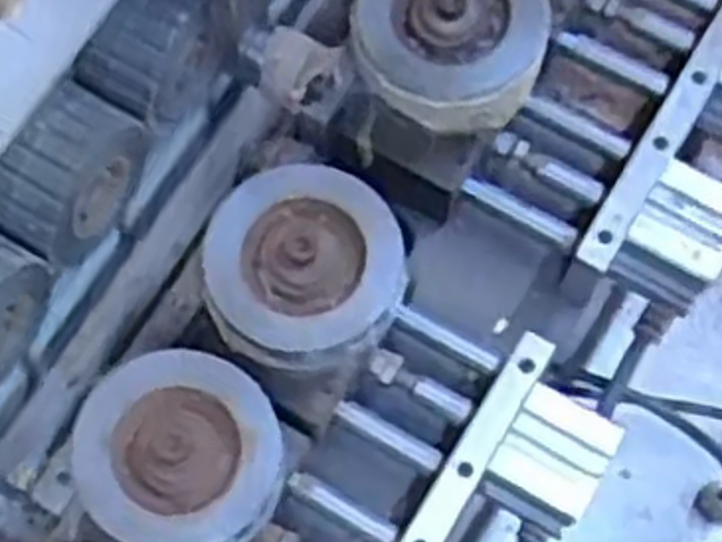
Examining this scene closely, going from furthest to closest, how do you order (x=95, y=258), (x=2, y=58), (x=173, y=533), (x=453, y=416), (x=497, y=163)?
(x=497, y=163) > (x=453, y=416) > (x=95, y=258) > (x=173, y=533) > (x=2, y=58)

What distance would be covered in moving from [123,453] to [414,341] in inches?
5.91

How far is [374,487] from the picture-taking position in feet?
1.749

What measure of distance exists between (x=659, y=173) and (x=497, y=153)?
0.073 m

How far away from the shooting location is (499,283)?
1.888ft

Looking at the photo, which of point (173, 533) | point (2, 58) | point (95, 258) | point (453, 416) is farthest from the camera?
point (453, 416)

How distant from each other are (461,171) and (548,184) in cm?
4.5

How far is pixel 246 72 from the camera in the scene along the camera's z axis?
0.485 meters

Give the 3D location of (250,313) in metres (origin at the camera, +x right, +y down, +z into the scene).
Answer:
(-0.041, 0.016, 0.451)

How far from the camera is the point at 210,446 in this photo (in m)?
0.436

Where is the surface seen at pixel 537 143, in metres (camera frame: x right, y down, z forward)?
(0.079, -0.057, 0.574)

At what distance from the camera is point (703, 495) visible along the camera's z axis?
679 millimetres

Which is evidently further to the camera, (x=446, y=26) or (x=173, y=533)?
(x=446, y=26)

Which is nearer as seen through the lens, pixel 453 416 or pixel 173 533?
pixel 173 533

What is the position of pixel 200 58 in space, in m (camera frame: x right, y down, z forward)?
(-0.061, -0.080, 0.476)

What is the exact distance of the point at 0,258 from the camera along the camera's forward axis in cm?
41.1

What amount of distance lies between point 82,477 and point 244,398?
2.54 inches

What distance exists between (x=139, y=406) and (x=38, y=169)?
0.298 feet

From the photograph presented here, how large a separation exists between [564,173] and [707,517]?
9.06 inches

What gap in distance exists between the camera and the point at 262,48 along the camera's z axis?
478 mm

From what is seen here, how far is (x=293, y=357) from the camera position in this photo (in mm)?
457

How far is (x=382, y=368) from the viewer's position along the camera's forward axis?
1.727 ft

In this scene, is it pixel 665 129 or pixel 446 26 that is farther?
pixel 665 129
